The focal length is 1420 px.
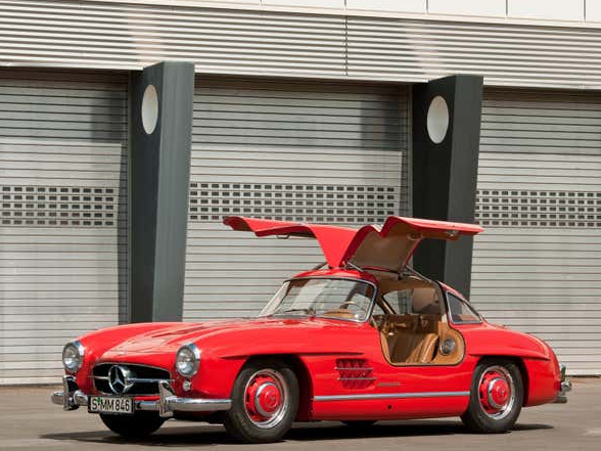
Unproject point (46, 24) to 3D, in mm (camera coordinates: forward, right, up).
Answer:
(19157, -3420, 2711)

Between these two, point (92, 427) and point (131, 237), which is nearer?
point (92, 427)

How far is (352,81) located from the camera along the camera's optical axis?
20.9 m

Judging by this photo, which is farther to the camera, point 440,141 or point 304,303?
point 440,141

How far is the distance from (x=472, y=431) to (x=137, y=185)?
29.3 feet

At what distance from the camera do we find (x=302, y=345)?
35.6ft

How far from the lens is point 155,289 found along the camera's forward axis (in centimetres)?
1925

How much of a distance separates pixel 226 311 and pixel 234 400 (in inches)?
399

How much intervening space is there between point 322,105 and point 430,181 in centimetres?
196

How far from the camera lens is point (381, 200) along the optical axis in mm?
21379

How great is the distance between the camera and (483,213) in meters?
21.7

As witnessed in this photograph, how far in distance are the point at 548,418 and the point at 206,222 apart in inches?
308

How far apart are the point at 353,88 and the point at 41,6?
15.8ft

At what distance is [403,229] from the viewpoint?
1212 centimetres

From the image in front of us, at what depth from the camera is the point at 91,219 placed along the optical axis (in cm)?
1985

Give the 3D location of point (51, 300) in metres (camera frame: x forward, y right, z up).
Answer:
(19.65, -3.43, -1.03)

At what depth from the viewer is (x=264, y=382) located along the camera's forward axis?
10638 mm

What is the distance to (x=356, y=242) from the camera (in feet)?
40.5

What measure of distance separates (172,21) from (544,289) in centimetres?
711

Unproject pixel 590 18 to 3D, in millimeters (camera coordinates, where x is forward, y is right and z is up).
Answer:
(21957, 4464, 3181)

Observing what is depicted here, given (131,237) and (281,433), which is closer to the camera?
(281,433)
